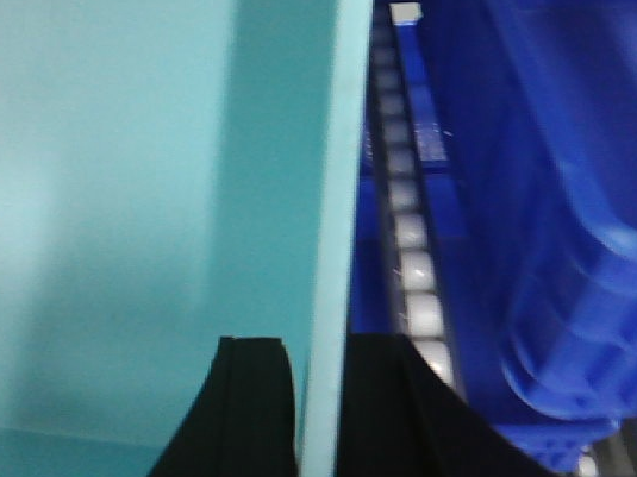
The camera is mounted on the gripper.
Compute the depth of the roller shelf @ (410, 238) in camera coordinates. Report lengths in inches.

18.3 inches

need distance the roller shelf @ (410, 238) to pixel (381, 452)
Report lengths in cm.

38.6 centimetres

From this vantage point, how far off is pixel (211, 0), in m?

0.199 metres

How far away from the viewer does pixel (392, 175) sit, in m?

0.511 metres

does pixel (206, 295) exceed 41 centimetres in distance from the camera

no

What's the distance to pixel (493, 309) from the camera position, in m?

0.404 metres

